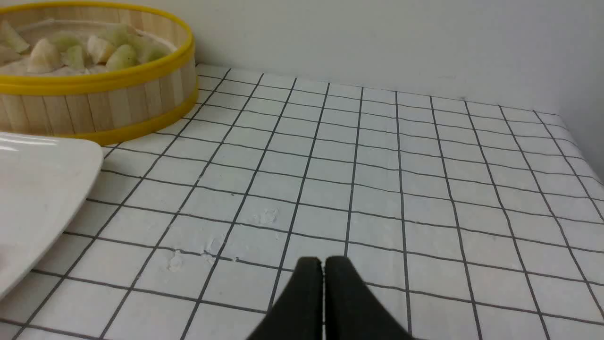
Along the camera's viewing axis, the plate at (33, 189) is 13.8 in out.
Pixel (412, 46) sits 22.5 in from the camera.
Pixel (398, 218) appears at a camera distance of 14.7 in.
